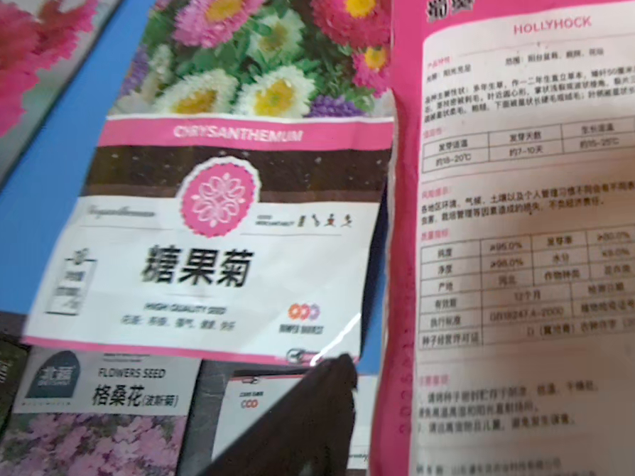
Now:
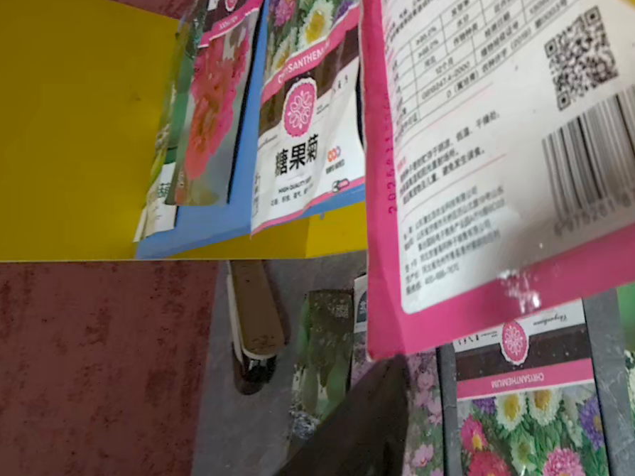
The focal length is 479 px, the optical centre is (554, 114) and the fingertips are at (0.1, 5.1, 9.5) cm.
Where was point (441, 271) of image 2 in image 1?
out of view
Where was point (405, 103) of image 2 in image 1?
[461, 311]
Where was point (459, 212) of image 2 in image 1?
out of view
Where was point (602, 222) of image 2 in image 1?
out of view
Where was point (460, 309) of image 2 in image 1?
out of view
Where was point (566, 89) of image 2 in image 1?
out of view
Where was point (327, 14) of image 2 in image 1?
[300, 92]
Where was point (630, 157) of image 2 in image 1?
out of view
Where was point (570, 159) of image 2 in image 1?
out of view
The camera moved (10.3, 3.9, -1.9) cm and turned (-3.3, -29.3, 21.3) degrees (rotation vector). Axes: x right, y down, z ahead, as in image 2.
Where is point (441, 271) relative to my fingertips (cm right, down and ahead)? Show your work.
In image 1: out of view, so can't triangulate
Depth ≈ 12.0 cm
Right of the camera ≈ -2.8 cm
Down from the camera ≈ 3.7 cm
Offset = (right, down, depth) − fingertips = (-2.8, 3.7, 12.0) − (0.1, 5.1, 9.5) = (-2.9, -1.4, 2.5) cm
Between the fingers? no
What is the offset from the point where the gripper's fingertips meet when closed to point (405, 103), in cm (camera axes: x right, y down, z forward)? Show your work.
In image 1: (461, 311)
Lens distortion: small
With the camera's turn undone = (461, 311) rotated by (3.3, 29.3, -21.3) degrees = (785, 266)
Parallax in x = 785 − 405 = 380 px
Pixels from centre = 785 − 554 = 231 px
Depth = (focal length × move right − pixels from centre × move ahead) ÷ parallax = (479 × 10.3 − 231 × (-1.9)) ÷ 380 = (4933.7 − (-438.9)) ÷ 380 = 5372.6 ÷ 380 = 14.1 cm
Right of the camera = (x − centre x) × depth ÷ focal length = (405 − 554) × 14.1 ÷ 479 = -4.4 cm
Down from the camera = (y − centre y) × depth ÷ focal length = (103 − 114) × 14.1 ÷ 479 = -0.3 cm
Offset = (right, down, depth) − fingertips = (-4.4, -0.3, 14.1) − (0.1, 5.1, 9.5) = (-4.5, -5.4, 4.6) cm
Between the fingers? no
